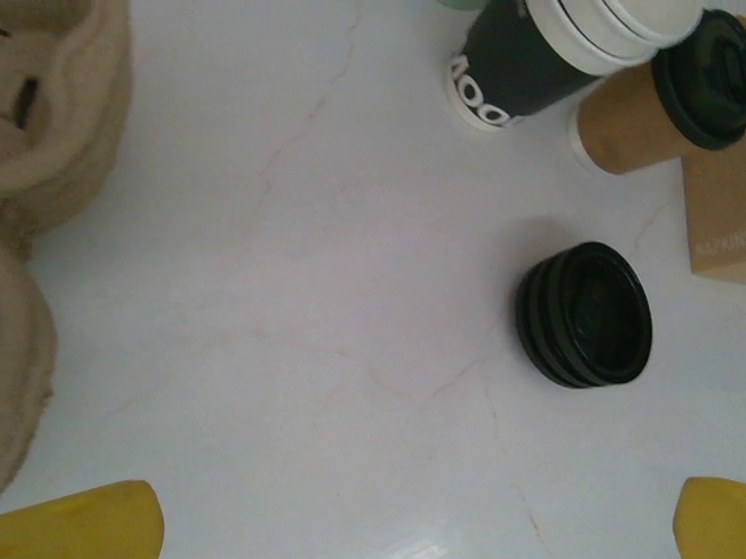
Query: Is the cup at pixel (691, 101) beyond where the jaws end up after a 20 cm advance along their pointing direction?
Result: yes
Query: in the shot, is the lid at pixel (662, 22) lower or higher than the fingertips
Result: higher
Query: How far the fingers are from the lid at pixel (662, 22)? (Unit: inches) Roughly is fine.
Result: around 10 in
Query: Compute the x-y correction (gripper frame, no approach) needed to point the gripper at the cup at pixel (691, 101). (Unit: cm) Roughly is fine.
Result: right by 16 cm and up by 5 cm
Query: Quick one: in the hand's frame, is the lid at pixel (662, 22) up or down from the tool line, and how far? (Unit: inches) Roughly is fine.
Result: up by 4 in
